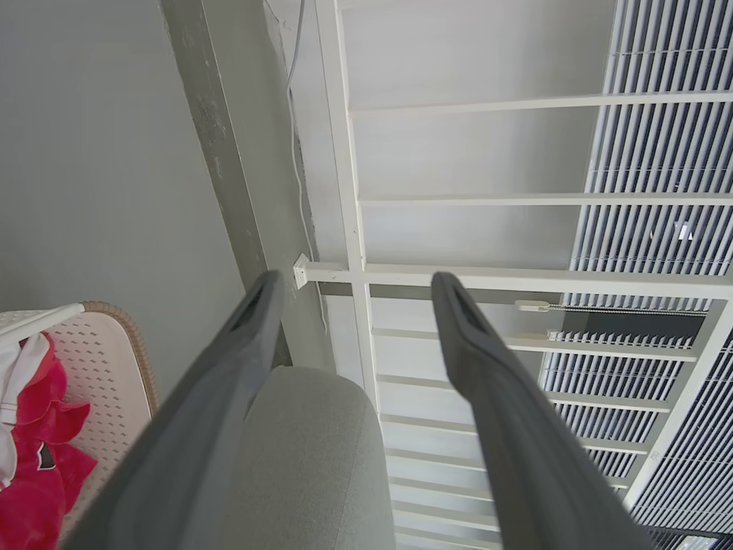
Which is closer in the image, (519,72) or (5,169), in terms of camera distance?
(5,169)

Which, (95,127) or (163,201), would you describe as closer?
(95,127)

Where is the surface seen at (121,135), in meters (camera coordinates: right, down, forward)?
(-0.352, -0.201, 0.506)

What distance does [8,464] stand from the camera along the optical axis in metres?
0.30

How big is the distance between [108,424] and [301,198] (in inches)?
27.83

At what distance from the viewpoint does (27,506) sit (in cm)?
34.2

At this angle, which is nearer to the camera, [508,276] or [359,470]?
[359,470]

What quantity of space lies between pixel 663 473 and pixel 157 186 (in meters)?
1.66

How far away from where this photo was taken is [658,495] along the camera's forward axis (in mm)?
1313

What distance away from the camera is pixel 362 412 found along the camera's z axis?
28.31 inches

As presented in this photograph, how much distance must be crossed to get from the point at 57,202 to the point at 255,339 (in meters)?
0.49

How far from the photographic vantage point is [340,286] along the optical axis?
120.0 centimetres

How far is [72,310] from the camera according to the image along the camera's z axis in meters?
0.30

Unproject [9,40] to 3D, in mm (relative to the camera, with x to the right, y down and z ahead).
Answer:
(-382, -252, 350)

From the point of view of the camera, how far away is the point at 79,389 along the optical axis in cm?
41.9

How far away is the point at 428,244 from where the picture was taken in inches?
45.21

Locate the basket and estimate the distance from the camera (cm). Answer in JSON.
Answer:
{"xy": [108, 359], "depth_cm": 39.9}

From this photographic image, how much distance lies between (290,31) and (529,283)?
0.80 metres
